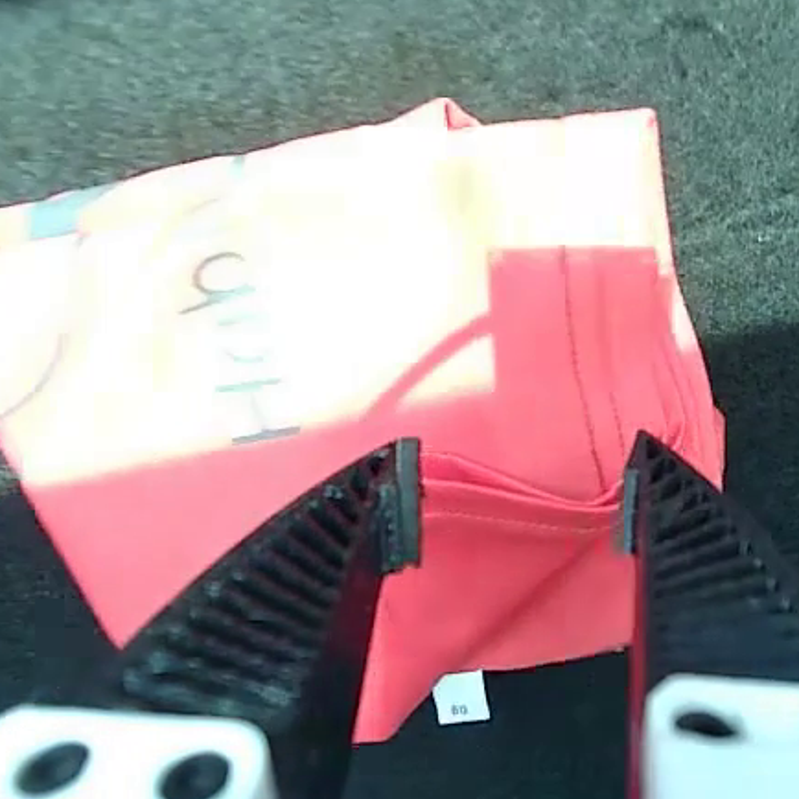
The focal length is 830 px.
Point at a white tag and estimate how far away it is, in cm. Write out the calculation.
Position in the image: (459, 694)
Edge pixels: (434, 703), (485, 694)
Size in the image = sqrt((485 - 434)^2 + (703 - 694)^2) = 52 px
True size ≈ 1.5 cm
Depth = focal length * true size / size in the image = 830 * 1.5 / 52 = 23.9 cm
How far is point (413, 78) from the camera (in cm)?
21.2
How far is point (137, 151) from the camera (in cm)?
21.9
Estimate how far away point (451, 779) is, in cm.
25.4
